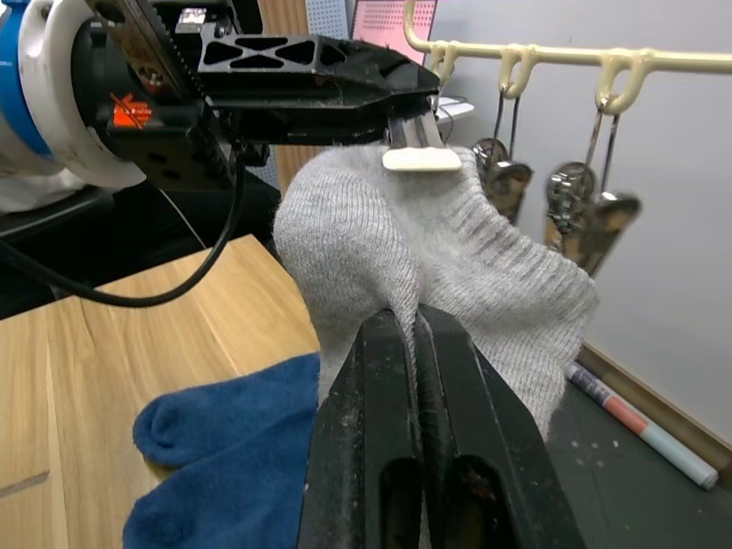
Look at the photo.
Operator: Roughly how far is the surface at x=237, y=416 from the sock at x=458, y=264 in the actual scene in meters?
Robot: 0.277m.
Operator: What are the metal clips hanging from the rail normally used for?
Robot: They are used to grip and hang up light items such as clothes.
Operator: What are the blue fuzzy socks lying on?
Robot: A wooden surface
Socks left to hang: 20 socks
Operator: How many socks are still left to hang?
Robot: 20 socks
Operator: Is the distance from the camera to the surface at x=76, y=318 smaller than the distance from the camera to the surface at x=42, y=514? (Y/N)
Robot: N.
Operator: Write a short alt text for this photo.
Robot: Robot grippers hold a grey knit sock near a rail of hanging metal clips.
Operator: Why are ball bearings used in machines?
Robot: They reduce friction between moving parts so that they turn smoothly.
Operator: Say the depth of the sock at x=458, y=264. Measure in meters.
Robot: 0.116m.
